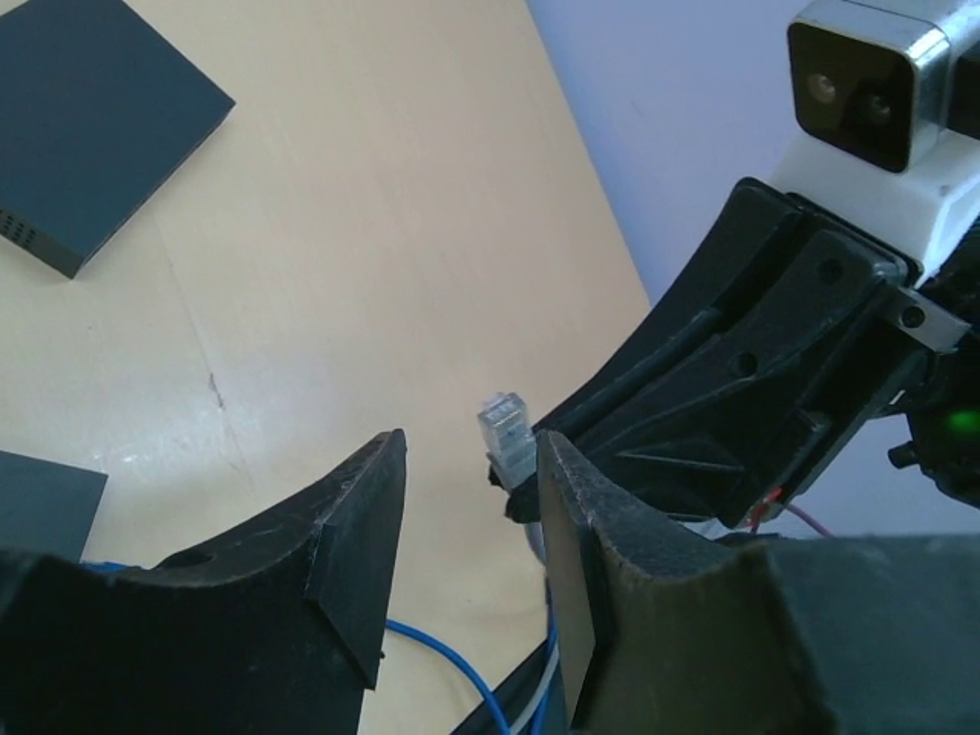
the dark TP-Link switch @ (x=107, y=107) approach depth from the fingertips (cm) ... 23.7
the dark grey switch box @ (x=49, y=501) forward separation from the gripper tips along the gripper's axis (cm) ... 3.6
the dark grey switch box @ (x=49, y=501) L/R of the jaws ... left
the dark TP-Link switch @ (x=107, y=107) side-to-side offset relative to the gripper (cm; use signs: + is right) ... -20.5
